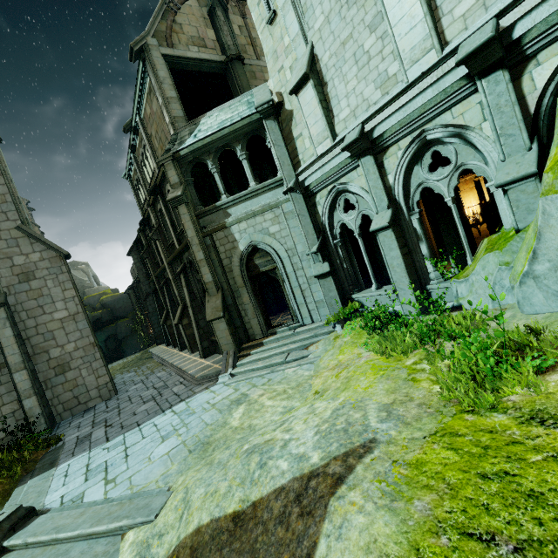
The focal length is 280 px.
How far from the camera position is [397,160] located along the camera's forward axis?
780 cm

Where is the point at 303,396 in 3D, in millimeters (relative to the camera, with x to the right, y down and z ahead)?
(650, 3069, 7301)

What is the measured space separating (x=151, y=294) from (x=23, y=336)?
11.8 metres

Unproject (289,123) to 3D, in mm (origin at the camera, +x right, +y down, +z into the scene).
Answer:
(417, -5953, 10672)

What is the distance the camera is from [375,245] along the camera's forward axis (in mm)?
12680

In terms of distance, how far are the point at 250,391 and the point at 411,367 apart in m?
5.23

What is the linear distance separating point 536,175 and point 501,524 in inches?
228

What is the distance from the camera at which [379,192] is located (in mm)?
8211

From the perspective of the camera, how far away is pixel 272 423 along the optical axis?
255 inches

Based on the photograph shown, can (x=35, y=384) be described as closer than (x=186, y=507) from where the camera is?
No

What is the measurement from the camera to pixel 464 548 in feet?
7.11

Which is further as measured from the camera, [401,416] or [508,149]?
[508,149]

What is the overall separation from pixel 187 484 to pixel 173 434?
3063 millimetres

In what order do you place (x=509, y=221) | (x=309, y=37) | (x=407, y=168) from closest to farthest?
(x=509, y=221), (x=407, y=168), (x=309, y=37)

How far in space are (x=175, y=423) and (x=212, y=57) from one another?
16.9m

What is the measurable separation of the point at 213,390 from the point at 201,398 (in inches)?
21.8

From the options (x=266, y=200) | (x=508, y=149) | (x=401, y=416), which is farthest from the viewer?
(x=266, y=200)

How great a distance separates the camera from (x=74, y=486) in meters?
6.86

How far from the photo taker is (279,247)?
11.4 metres

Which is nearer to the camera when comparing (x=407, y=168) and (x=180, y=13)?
(x=407, y=168)

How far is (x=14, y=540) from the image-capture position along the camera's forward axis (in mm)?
5508

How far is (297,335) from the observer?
37.0ft

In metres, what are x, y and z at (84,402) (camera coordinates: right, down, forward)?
(-9.45, 5.98, 13.53)
